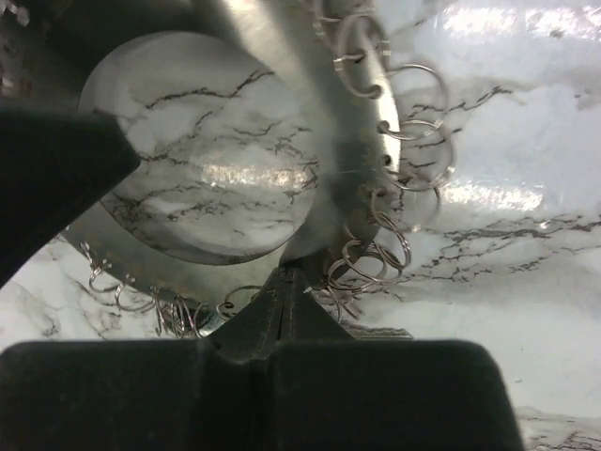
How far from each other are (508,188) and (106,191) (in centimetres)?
11.9

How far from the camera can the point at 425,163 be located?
0.12 meters

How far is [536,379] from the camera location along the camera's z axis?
0.514 feet

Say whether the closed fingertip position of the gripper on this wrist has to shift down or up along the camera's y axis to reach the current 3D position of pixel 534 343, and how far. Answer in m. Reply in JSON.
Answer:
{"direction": "down", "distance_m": 0.027}

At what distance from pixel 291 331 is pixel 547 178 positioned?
0.10 metres

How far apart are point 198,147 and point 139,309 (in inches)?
3.88

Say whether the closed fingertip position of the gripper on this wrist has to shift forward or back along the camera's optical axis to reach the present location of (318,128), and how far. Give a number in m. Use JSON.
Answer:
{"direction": "back", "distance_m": 0.023}

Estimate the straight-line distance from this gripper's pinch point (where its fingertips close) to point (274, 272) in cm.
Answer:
1.3

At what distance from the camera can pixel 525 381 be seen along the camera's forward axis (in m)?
0.16

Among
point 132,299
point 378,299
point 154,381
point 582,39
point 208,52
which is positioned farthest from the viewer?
point 132,299

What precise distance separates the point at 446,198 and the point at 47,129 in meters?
0.12

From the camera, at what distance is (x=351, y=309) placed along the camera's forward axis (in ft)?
0.53

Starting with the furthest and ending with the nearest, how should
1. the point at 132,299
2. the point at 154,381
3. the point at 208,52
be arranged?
1. the point at 132,299
2. the point at 208,52
3. the point at 154,381

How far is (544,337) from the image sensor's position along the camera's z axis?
146 millimetres

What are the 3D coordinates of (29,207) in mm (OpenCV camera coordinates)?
(-47, -4, 63)

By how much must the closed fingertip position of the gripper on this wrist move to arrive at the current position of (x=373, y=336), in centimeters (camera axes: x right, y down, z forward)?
(3.7, 2.9, 1.5)

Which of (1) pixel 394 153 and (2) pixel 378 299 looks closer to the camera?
(1) pixel 394 153

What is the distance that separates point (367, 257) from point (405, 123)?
2.08 inches

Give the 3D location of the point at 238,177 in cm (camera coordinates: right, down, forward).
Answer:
(-2.5, -1.9, 14.2)

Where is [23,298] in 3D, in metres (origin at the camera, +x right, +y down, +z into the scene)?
(-0.158, 0.040, 0.206)

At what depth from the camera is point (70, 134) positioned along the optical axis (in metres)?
0.06

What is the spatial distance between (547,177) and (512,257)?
3.2cm

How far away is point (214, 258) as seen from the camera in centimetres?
16.2

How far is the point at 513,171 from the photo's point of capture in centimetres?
12.0

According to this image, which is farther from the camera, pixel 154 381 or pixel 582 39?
pixel 582 39

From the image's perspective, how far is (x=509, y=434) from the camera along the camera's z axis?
1.14 inches

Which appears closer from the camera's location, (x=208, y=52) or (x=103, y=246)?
(x=208, y=52)
